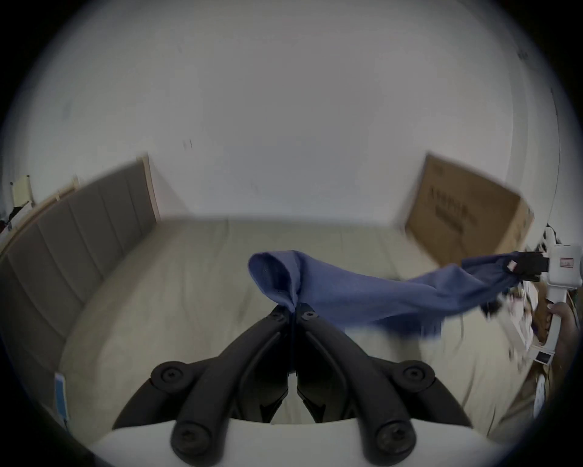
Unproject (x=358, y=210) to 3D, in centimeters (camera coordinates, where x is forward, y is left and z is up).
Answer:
(89.6, -36.4, 13.0)

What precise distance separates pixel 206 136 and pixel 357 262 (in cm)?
84.2

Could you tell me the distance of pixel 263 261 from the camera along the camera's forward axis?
12.1cm

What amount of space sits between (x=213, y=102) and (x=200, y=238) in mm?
600

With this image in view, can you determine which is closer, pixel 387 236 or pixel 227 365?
pixel 227 365

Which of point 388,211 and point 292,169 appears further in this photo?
point 388,211

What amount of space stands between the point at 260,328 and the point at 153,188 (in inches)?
40.33

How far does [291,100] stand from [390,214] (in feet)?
2.66

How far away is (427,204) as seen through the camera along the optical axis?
0.76 m

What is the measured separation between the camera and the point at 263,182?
784 millimetres

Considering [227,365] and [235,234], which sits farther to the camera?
[235,234]

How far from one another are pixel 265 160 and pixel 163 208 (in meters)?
0.64

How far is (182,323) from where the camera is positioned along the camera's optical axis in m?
0.34

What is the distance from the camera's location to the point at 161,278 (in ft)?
1.47

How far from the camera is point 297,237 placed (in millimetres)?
736

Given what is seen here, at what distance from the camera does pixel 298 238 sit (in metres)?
0.73

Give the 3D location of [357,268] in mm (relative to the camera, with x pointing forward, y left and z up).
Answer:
(593, -239, -125)

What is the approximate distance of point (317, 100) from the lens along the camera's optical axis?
23.30 inches

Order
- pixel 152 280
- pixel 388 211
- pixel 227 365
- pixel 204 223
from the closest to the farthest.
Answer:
pixel 227 365, pixel 152 280, pixel 204 223, pixel 388 211

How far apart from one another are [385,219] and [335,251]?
501mm

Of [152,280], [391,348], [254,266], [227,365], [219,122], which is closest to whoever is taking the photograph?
[227,365]

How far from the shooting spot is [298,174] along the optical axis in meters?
0.77

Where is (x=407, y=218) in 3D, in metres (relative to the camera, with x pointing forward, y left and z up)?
(0.941, -0.737, 0.101)
